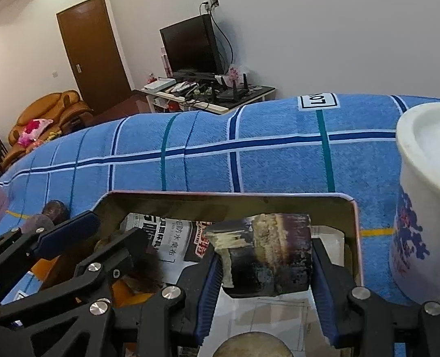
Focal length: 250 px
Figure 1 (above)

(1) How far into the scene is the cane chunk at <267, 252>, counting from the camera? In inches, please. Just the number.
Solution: 3.7
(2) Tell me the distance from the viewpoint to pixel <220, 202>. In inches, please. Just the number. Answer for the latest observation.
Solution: 6.8
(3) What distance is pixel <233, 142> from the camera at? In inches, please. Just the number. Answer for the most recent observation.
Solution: 8.5
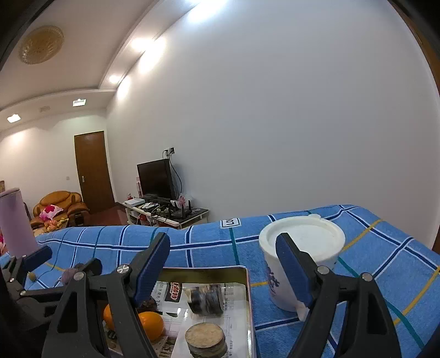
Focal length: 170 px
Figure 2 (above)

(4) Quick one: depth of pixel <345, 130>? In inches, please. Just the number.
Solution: 29.4
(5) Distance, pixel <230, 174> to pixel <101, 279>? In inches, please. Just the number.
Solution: 52.2
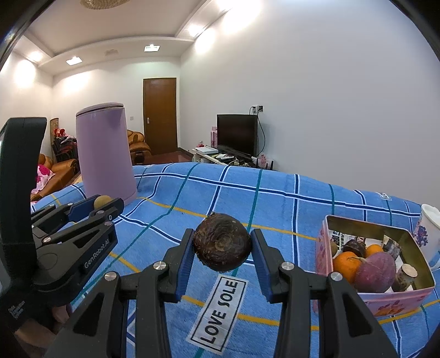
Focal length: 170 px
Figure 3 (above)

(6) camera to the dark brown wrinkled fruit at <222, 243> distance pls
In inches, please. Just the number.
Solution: 4.0
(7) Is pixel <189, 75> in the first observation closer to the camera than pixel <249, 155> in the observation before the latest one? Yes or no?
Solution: no
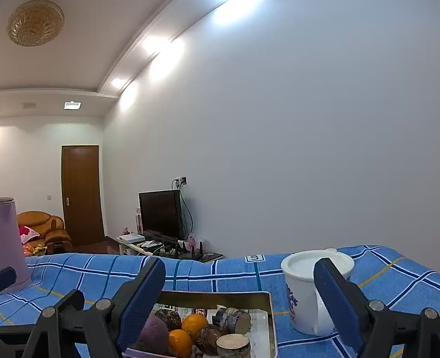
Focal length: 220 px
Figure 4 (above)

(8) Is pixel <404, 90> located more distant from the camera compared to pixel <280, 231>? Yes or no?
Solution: no
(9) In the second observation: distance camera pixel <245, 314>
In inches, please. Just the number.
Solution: 6.6
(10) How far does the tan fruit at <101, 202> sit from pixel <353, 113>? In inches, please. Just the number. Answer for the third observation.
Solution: 54.8
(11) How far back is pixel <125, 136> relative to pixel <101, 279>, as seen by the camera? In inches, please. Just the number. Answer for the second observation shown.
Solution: 101.5
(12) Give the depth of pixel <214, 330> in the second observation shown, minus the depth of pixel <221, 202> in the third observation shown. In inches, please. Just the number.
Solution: -8.2
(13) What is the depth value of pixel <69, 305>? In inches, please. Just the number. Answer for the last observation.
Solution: 4.2
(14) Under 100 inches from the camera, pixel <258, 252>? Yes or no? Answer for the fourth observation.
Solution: yes
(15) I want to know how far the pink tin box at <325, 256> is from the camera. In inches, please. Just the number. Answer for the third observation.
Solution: 6.6
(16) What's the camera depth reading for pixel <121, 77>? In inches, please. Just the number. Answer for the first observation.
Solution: 157.6
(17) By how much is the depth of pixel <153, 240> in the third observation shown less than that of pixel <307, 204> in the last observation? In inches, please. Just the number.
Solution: 36.5
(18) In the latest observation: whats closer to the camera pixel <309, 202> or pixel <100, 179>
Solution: pixel <309, 202>
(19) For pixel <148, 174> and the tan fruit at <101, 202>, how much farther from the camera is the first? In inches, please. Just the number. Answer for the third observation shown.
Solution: 10.6
